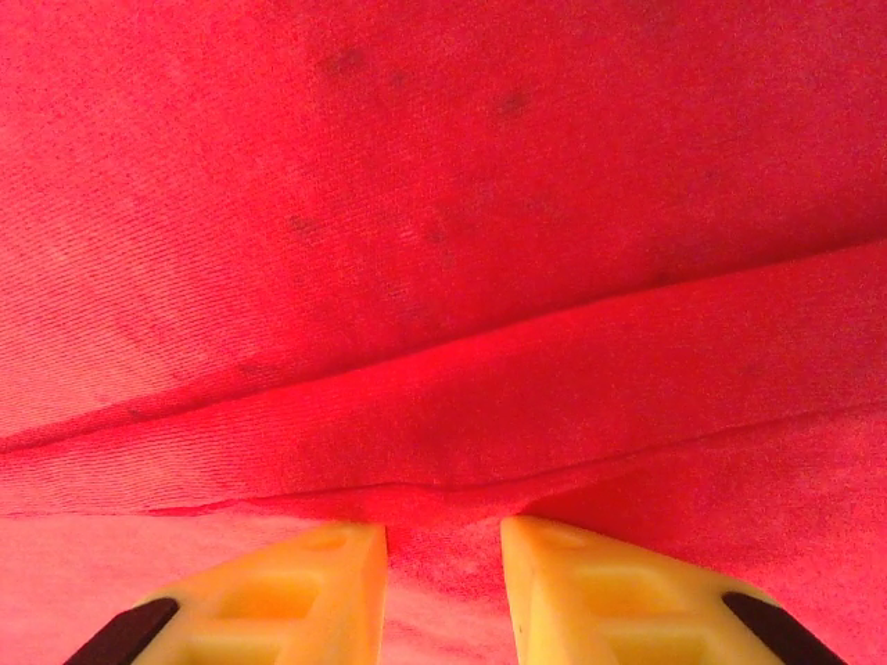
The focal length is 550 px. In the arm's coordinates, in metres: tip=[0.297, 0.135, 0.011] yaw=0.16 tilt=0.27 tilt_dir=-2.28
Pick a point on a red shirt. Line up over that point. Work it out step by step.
Red shirt: pixel (444, 208)
Going straight down, the gripper lands at: (445, 539)
Offset right in the image ≈ 0.001 m
Offset up in the image ≈ 0.060 m
Image right, in the arm's axes = (cos(yaw), sin(yaw)) = (cos(0.16), sin(0.16)) = (0.987, 0.159)
Image up, in the arm's axes = (-sin(yaw), cos(yaw)) = (-0.159, 0.987)
Move = offset right * image right + offset up * image up = 0.001 * (0.987, 0.159) + 0.060 * (-0.159, 0.987) = (-0.009, 0.059) m
Goal = tip + move = (0.297, 0.135) + (-0.009, 0.059) = (0.288, 0.194) m
Length of the move = sqrt((-0.009)^2 + 0.059^2) = 0.060 m
Already lined up (within 0.02 m)? 0.060 >= 0.02, so no
